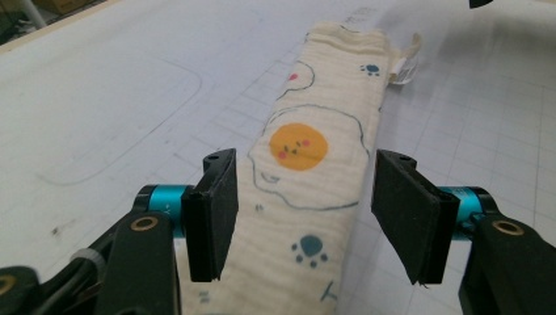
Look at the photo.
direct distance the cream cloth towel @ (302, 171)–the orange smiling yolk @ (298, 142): 2.1 cm
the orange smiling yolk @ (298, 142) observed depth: 17.1 cm
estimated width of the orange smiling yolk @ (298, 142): 3.4 cm
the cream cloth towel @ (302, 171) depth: 15.9 cm
